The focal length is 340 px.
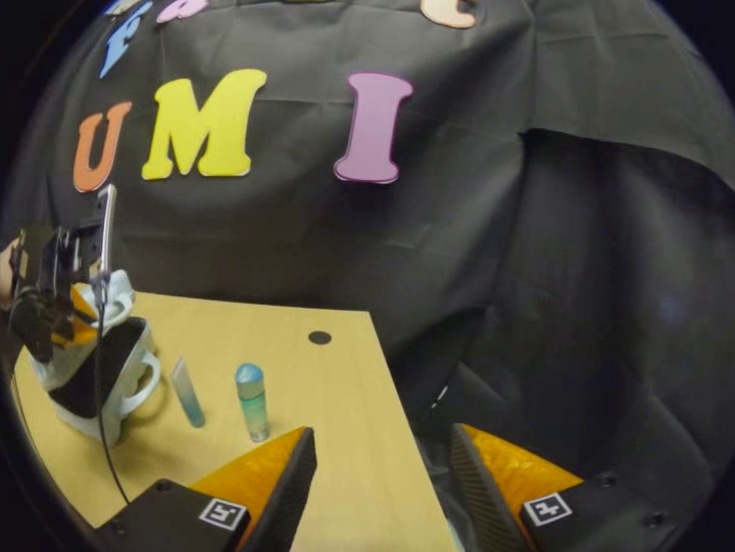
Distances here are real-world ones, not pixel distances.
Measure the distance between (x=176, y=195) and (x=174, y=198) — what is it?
0.011 m

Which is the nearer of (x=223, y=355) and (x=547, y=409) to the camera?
(x=223, y=355)

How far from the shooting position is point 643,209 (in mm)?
509

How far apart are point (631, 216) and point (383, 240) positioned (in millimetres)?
658

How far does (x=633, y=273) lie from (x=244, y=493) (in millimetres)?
808

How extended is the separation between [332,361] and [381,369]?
0.342ft

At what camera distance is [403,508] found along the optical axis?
12.22 inches

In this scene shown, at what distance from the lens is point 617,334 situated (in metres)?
0.574

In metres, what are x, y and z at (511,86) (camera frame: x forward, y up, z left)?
(0.762, 0.691, -0.444)

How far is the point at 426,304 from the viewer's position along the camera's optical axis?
95.3 centimetres

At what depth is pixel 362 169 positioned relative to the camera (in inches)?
30.18

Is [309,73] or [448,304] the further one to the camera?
[448,304]

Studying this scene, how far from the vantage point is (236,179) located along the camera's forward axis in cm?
74.0

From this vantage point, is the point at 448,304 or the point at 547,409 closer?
the point at 547,409

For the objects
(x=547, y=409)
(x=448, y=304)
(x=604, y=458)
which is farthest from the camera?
(x=448, y=304)

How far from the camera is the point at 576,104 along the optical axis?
2.058ft

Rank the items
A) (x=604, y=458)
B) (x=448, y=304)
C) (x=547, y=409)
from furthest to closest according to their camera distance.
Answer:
(x=448, y=304) → (x=547, y=409) → (x=604, y=458)

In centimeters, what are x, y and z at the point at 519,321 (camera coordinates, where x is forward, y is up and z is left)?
(87.2, -15.2, -45.4)

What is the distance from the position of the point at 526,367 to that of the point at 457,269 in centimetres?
39.8

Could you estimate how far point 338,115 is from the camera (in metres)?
0.708

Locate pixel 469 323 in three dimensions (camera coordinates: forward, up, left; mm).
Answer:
(1007, -177, -335)

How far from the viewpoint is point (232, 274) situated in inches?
32.94
